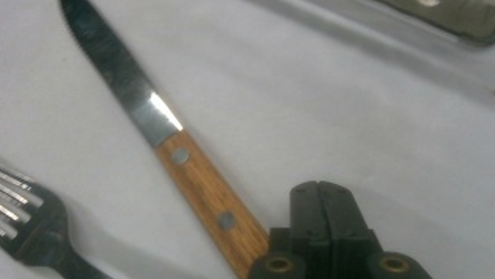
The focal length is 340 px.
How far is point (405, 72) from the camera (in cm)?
13.0
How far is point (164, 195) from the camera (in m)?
0.120
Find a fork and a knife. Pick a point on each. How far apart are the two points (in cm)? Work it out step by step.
Fork: pixel (28, 225), depth ~ 11.5 cm
Knife: pixel (192, 178), depth ~ 11.9 cm
Difference in the image plane ~ 5.7 cm
Depth difference = 11.9 - 11.5 = 0.4 cm
Distance = sqrt(difference in the image plane**2 + depth difference**2) = sqrt(5.7**2 + 0.4**2) = 5.7 cm
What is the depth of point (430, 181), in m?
0.117
